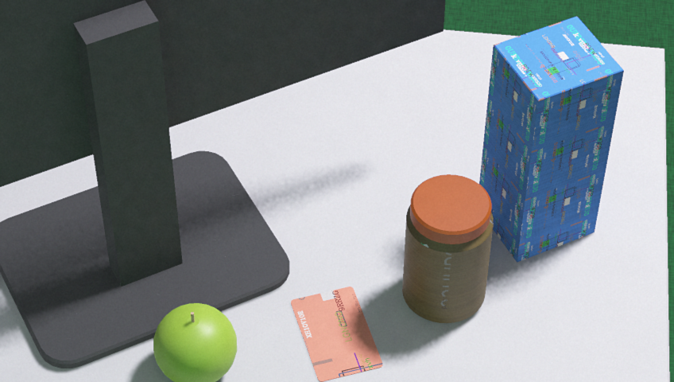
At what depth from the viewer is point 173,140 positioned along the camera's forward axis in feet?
4.91

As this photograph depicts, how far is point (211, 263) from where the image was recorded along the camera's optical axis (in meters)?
1.39

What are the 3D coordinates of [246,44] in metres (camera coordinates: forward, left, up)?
(1.284, 0.070, 0.113)

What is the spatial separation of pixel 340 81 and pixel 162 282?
11.38 inches

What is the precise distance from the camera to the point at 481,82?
1.55 meters

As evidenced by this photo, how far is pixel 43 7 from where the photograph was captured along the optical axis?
1164 millimetres

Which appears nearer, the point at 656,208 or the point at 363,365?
the point at 363,365

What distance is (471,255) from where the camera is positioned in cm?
129.3

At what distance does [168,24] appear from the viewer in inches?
48.45

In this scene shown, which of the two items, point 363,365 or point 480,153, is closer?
point 363,365

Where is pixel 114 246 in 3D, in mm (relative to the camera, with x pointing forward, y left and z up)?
(1334, 178, -44)

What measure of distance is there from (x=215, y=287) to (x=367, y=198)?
0.547ft

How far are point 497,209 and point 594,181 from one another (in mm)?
87

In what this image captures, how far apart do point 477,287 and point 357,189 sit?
0.573 feet

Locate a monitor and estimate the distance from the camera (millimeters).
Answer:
(123, 118), 1238 millimeters

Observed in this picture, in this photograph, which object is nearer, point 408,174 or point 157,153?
point 157,153

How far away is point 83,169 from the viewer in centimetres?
147.2

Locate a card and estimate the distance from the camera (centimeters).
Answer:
(336, 333), 134.9 centimeters

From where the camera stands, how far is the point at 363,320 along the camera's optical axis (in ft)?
4.46
